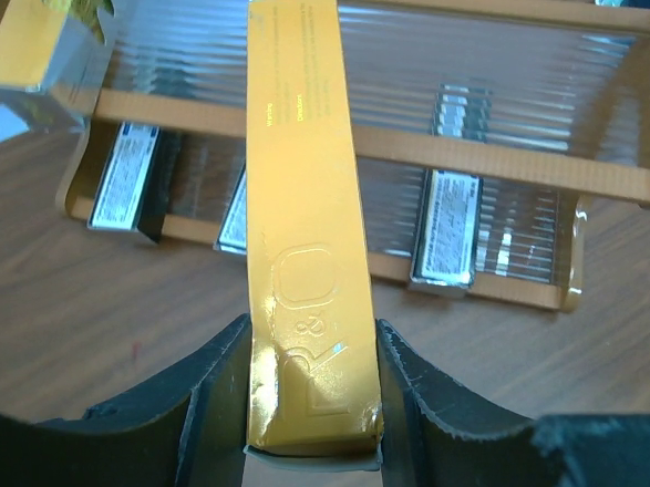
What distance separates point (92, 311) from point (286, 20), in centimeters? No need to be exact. ~36 cm
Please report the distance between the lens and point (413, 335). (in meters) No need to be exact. ~0.39 m
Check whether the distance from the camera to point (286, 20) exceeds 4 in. yes
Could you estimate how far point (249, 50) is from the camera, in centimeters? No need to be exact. ~17 cm
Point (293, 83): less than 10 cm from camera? no
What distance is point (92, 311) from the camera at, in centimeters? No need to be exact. ~43 cm
